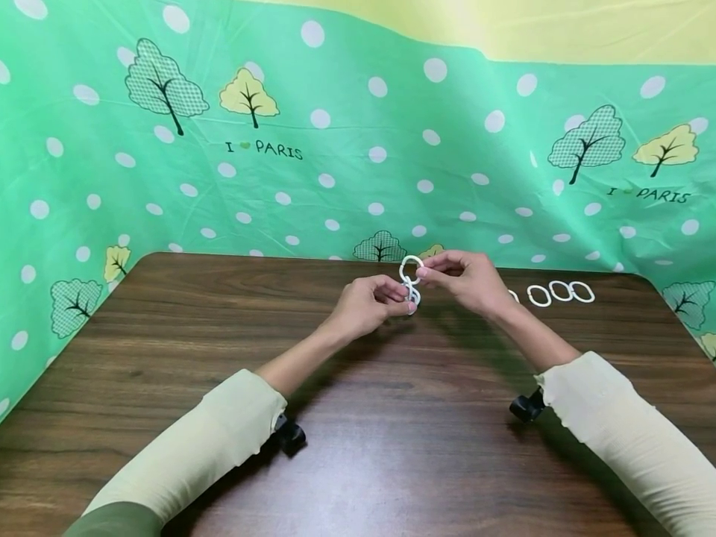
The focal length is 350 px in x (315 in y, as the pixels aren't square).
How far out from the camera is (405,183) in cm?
54.8

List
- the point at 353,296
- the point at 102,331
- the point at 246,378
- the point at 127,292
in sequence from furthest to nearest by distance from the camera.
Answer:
the point at 127,292 > the point at 102,331 > the point at 353,296 > the point at 246,378

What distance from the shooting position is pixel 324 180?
554 millimetres

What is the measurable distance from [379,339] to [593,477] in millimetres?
333

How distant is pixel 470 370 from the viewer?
0.507m

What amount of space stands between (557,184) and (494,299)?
9.73 inches

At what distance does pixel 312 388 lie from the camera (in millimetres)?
494

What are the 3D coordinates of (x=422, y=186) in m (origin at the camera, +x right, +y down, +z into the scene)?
(0.103, -0.145, 0.547)

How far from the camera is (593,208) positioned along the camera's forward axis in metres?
0.549

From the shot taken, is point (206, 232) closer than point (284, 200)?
No

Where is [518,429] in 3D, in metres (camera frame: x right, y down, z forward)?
(0.211, 0.236, 0.443)

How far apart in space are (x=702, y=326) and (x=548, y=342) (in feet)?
1.221

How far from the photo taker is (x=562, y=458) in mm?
414

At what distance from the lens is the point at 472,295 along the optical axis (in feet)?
1.422

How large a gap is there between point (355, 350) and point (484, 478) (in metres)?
0.249

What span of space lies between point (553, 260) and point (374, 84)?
473 mm

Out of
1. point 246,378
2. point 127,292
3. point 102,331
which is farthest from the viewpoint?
point 127,292

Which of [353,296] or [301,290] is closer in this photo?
[353,296]

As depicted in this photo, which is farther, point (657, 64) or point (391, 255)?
point (391, 255)

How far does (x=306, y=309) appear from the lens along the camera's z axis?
1.981 feet

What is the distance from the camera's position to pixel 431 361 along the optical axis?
20.54 inches

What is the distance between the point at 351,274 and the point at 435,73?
402mm

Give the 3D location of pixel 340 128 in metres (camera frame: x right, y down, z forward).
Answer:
(-0.024, -0.216, 0.488)
